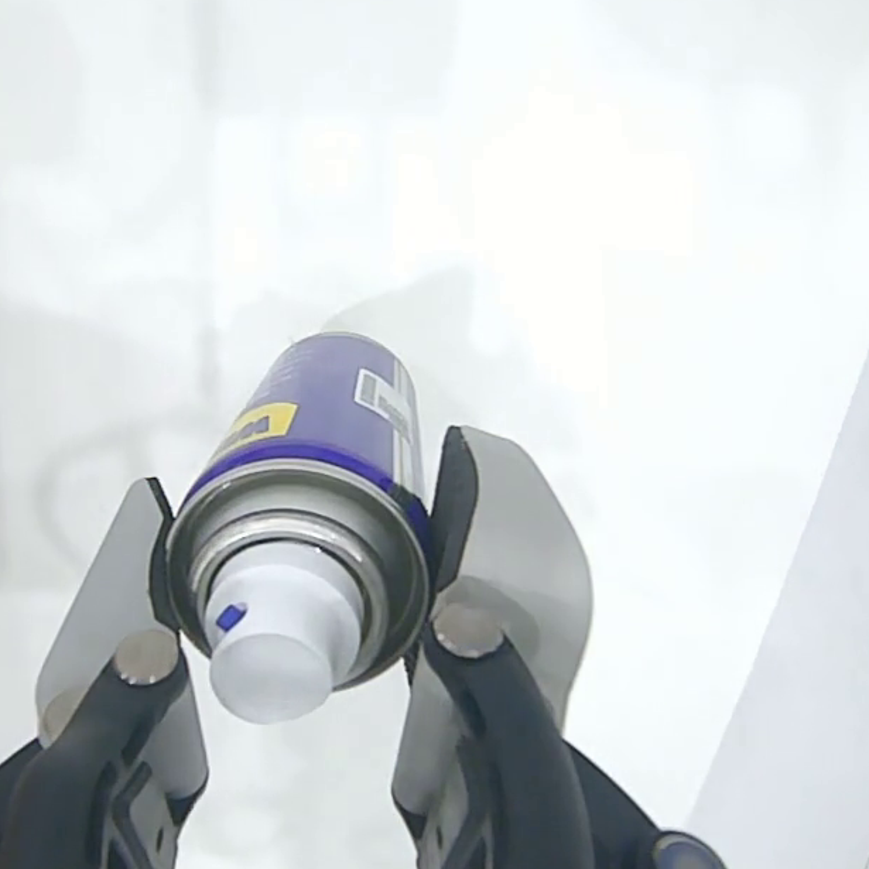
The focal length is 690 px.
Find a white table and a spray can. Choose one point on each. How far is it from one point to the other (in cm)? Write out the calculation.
White table: at (433, 61), depth ≈ 17.3 cm
Spray can: at (329, 413), depth ≈ 11.9 cm
Gap across the image ≈ 9.8 cm
Depth gap = 17.3 - 11.9 = 5.4 cm
Straight-line distance = √(gap across the image² + depth gap²) = √(9.8² + 5.4²) = 11.2 cm
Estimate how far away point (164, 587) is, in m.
0.105
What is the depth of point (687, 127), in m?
0.169
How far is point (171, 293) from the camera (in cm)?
21.0
